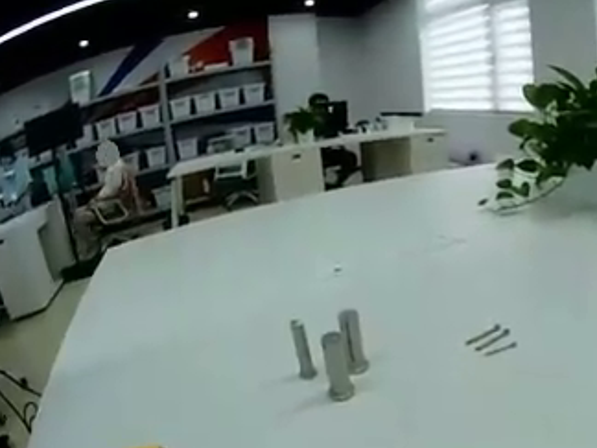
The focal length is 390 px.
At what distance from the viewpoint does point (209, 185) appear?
5.08 meters

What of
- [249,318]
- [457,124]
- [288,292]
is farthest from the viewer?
[457,124]

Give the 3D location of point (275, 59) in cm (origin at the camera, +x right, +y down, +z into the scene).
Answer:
(-42.8, -240.3, 537.0)

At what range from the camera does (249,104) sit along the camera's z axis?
17.582 ft

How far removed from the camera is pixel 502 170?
2.941 ft

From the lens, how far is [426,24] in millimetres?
4040

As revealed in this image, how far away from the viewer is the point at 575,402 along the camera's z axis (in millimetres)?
249

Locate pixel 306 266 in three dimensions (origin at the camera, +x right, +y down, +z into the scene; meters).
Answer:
(0.014, 0.072, 0.662)

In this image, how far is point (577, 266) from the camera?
490mm

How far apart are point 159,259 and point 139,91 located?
5.05 meters

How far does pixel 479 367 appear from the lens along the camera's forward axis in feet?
1.09

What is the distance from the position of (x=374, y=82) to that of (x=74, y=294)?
15.326 feet

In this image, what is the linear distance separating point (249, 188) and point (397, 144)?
2041mm

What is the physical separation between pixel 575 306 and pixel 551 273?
10.4cm

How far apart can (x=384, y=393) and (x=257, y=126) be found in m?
5.39

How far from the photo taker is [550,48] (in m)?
2.37

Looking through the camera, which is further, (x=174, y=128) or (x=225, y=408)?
(x=174, y=128)

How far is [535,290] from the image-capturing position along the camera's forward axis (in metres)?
0.45

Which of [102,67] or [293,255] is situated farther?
[102,67]

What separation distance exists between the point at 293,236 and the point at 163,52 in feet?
17.97

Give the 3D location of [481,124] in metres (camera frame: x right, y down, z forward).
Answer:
(1.734, -1.034, 3.430)

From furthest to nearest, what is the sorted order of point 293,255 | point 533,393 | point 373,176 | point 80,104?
point 80,104
point 373,176
point 293,255
point 533,393

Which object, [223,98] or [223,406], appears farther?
[223,98]
